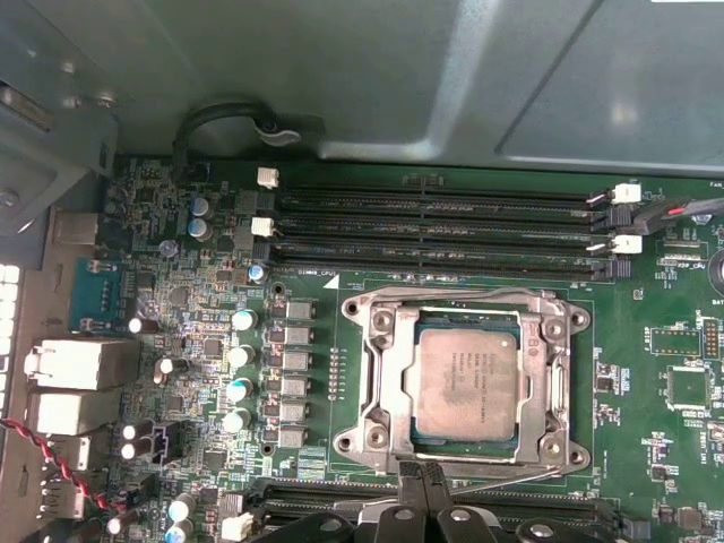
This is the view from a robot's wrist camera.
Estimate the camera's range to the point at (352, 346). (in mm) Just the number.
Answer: 187
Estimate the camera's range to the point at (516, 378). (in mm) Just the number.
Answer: 177
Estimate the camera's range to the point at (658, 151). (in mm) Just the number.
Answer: 172
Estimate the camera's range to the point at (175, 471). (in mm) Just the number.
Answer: 185
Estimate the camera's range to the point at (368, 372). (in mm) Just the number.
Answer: 182
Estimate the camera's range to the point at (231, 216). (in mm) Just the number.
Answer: 194
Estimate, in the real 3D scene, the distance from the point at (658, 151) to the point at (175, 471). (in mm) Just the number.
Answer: 233
